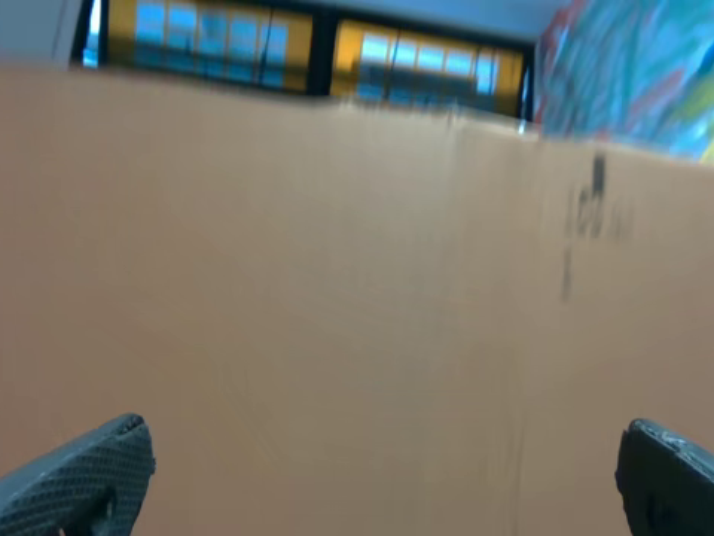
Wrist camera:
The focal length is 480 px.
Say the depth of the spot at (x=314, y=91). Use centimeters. 252.8 centimeters
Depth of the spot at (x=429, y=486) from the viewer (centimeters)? 63.8 centimeters
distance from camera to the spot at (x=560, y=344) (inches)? 26.6 inches
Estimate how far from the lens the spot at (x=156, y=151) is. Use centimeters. 64.6 centimeters
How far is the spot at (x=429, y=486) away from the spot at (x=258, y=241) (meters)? 0.397 meters
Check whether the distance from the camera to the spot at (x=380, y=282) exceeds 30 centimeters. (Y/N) Y
